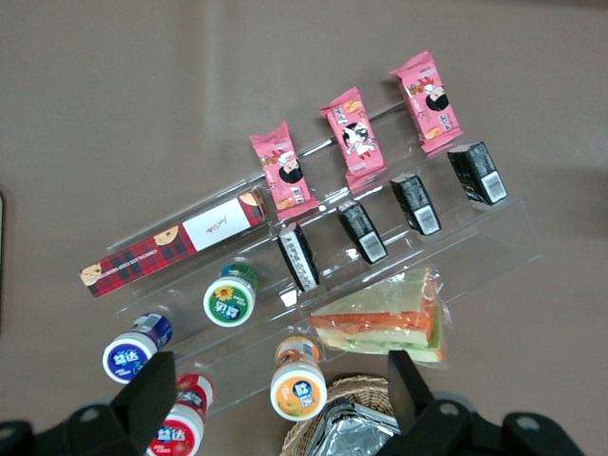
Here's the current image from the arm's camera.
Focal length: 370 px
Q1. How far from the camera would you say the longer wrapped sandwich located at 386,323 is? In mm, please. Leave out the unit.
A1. 348

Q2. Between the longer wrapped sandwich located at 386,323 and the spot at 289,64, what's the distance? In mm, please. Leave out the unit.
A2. 392

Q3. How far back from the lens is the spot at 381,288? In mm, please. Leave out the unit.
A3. 399

